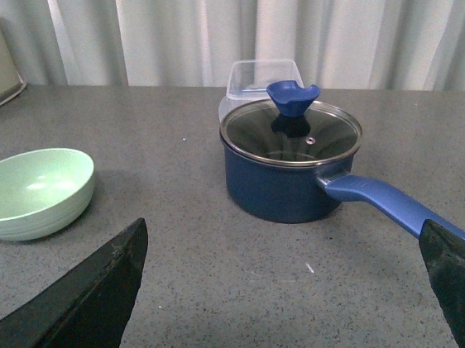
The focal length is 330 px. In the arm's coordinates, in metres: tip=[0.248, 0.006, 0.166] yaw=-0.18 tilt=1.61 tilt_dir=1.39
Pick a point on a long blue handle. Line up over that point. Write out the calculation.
Long blue handle: pixel (400, 208)
Where the gripper would land: below the image
Offset right in the image ~ 0.104 m
Offset up in the image ~ 0.126 m
Image right, in the arm's axes = (cos(yaw), sin(yaw)) = (cos(-0.18), sin(-0.18)) = (0.984, -0.179)
Image up, in the arm's axes = (-sin(yaw), cos(yaw)) = (0.179, 0.984)
Move = offset right * image right + offset up * image up = 0.104 * (0.984, -0.179) + 0.126 * (0.179, 0.984) = (0.125, 0.105) m
Target = tip + move = (0.248, 0.006) + (0.125, 0.105) = (0.373, 0.111) m
Distance to move = sqrt(0.125**2 + 0.105**2) = 0.163 m
Lined up before moving (within 0.02 m)? 0.163 >= 0.02, so no
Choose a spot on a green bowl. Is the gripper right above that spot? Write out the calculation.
Green bowl: pixel (36, 191)
Where the gripper would land: below the image
Offset right in the image ~ -0.280 m
Offset up in the image ~ 0.257 m
Image right, in the arm's axes = (cos(yaw), sin(yaw)) = (cos(-0.18), sin(-0.18)) = (0.984, -0.179)
Image up, in the arm's axes = (-sin(yaw), cos(yaw)) = (0.179, 0.984)
Move = offset right * image right + offset up * image up = -0.280 * (0.984, -0.179) + 0.257 * (0.179, 0.984) = (-0.230, 0.303) m
Target = tip + move = (0.248, 0.006) + (-0.230, 0.303) = (0.018, 0.309) m
Distance to move = sqrt((-0.230)**2 + 0.303**2) = 0.380 m
Lined up (within 0.02 m)? 0.380 >= 0.02, so no
